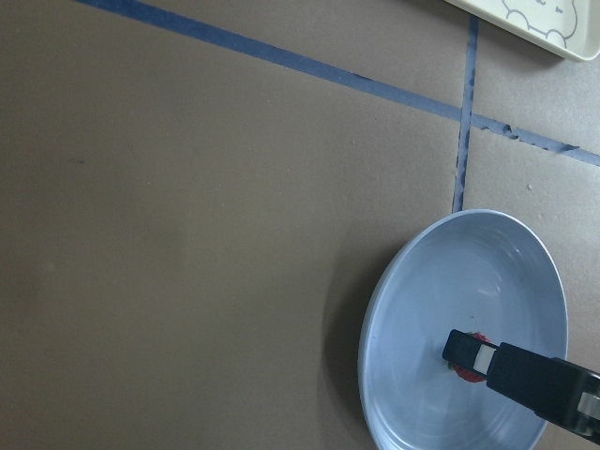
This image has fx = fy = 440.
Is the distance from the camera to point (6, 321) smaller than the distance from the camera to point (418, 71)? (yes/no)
yes
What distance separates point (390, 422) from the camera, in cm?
roughly 29.5 cm
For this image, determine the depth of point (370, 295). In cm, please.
roughly 29.7 cm
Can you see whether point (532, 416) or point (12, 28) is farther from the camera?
point (532, 416)
